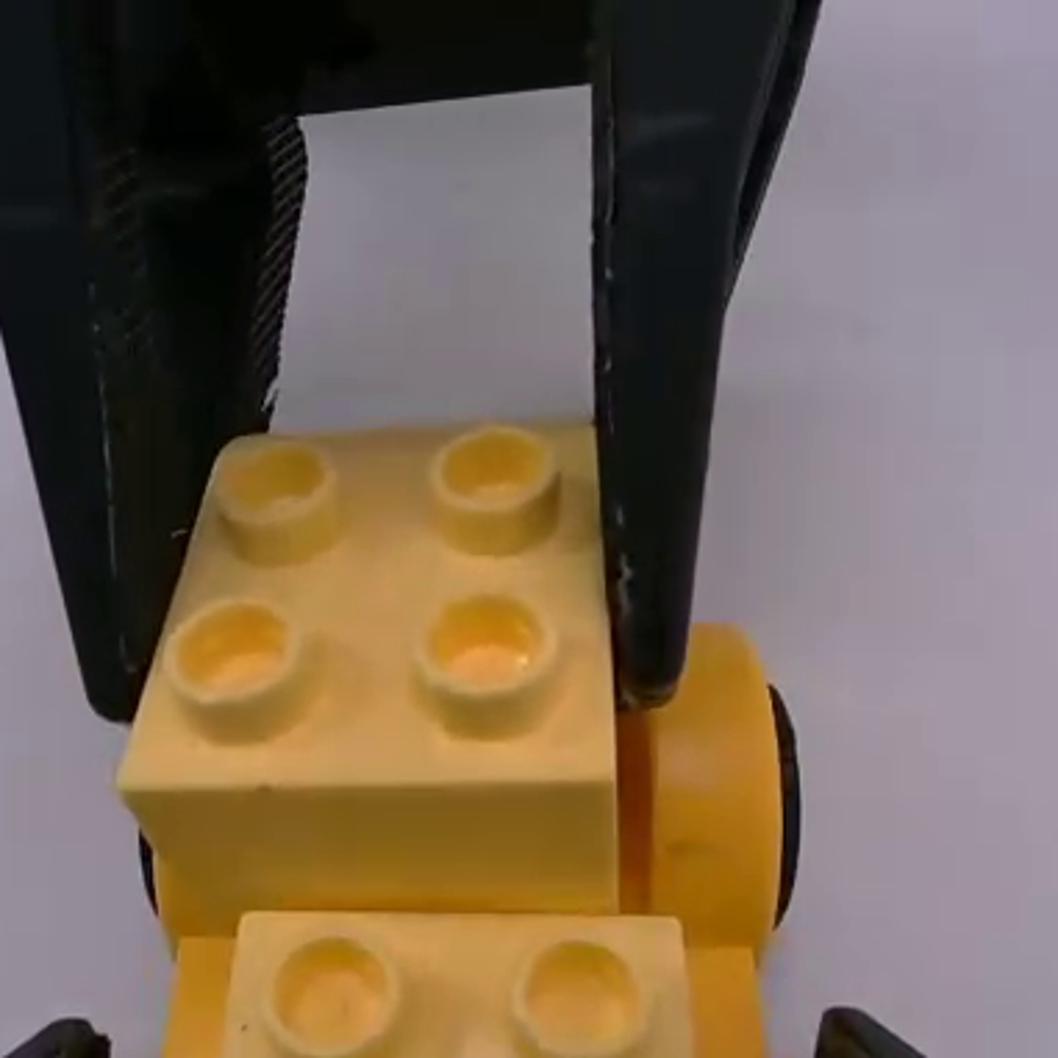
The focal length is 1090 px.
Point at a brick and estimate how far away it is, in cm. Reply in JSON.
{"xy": [367, 806], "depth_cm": 7.2}
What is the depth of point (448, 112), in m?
0.24
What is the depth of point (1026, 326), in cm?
18.6
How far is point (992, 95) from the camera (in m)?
0.24
